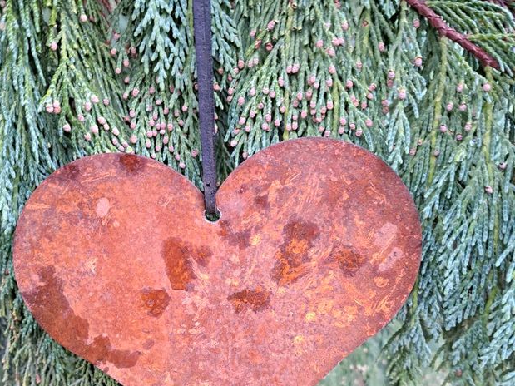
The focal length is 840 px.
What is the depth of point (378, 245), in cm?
26.5
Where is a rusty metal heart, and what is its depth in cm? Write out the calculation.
Location: (220, 281)
Endpoints: (23, 298), (416, 268)
Size in pixels = sqrt((416 - 23)**2 + (298 - 268)**2) = 394 px
Real size ~ 12.4 cm
Depth = focal length * real size / size in pixels = 840 * 12.4 / 394 = 26.4 cm
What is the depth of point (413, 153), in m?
0.28
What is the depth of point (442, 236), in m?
0.28
